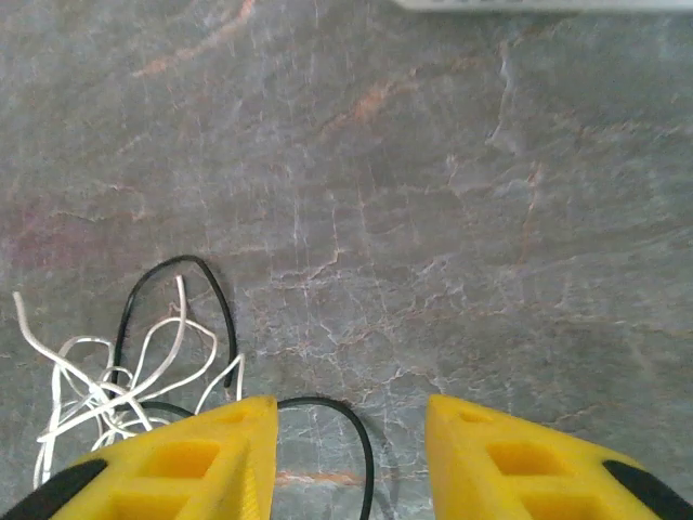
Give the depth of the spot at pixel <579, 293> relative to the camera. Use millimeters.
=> 149 mm or so.
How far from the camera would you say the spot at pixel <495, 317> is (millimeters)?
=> Depth: 160 mm.
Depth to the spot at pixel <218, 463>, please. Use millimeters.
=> 64 mm or so.
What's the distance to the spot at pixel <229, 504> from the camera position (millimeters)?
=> I'd say 60 mm.
